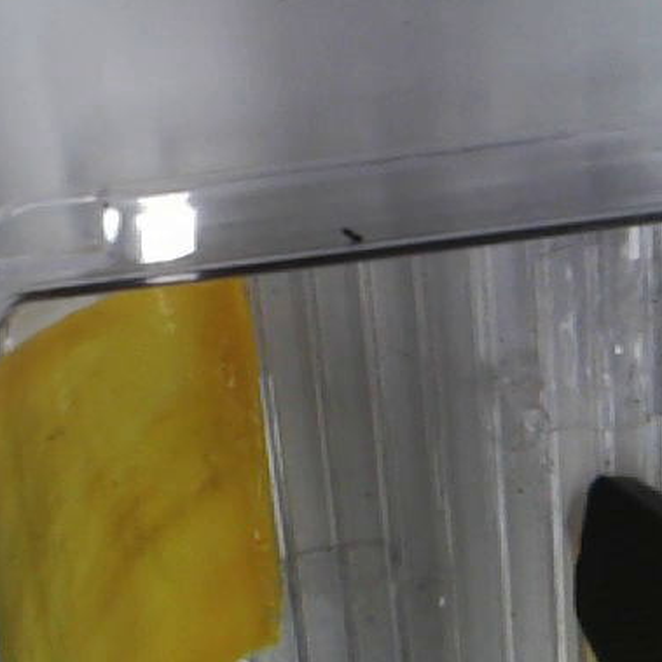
the yellow cheese slice near [119, 435] lateral offset from jaws: Left: 2 centimeters
range to the yellow cheese slice near [119, 435]: 16 centimeters
